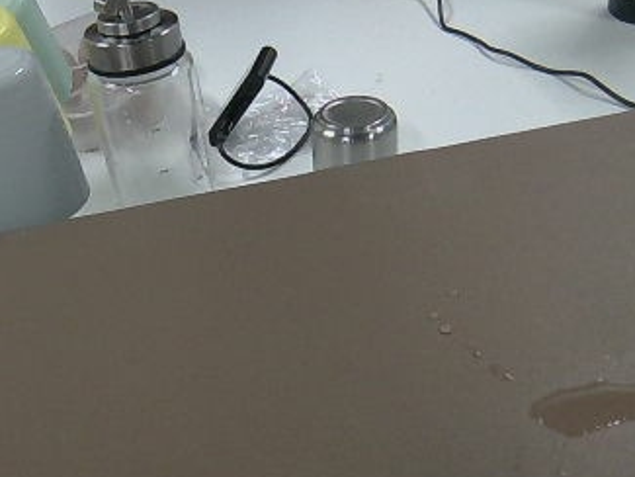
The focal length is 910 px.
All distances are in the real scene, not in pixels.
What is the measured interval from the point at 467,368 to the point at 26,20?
36.8 cm

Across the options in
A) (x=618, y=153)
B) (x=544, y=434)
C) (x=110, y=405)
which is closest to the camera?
(x=544, y=434)

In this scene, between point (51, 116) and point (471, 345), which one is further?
point (51, 116)

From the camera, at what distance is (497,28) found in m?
0.836

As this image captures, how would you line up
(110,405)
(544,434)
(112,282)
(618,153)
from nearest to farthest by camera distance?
(544,434)
(110,405)
(112,282)
(618,153)

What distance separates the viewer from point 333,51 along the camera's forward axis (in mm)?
829

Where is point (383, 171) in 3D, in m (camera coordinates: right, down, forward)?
(0.031, -0.032, 0.453)

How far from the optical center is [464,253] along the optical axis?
394 millimetres

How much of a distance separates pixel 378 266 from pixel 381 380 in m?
0.069

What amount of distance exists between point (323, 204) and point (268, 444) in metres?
0.151

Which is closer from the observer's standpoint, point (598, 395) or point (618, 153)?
point (598, 395)

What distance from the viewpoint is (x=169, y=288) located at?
1.269 ft

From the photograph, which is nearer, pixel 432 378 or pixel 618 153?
pixel 432 378

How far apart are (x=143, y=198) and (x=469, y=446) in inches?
10.02

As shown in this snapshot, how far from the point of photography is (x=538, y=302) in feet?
1.197

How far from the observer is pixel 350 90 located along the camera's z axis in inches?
29.96

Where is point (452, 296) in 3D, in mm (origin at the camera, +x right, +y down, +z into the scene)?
(53, 23, 372)

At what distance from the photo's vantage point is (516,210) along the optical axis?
41.7 centimetres

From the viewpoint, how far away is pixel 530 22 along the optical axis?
84.1 cm

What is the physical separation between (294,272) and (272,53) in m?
0.331

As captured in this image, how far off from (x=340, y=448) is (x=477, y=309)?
89 mm

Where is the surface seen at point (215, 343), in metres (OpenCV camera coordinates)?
(-0.040, 0.041, 0.356)

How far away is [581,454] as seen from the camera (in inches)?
11.83
